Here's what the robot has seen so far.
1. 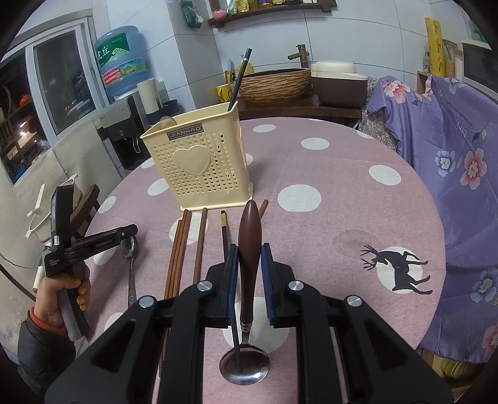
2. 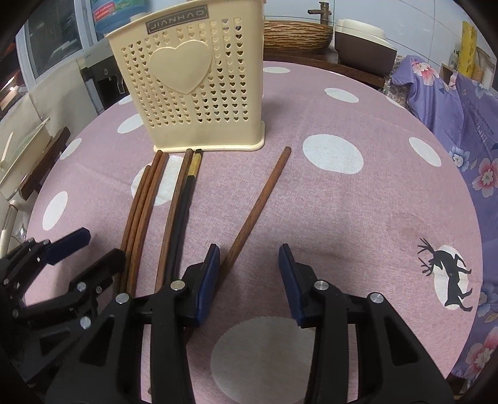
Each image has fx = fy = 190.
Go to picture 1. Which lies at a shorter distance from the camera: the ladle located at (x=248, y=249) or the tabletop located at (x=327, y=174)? the ladle
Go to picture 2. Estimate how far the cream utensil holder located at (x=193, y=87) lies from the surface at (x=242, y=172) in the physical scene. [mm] 91 mm
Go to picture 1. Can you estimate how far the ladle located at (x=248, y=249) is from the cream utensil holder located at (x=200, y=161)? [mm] 181 mm
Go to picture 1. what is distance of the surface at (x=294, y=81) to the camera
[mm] 679 mm
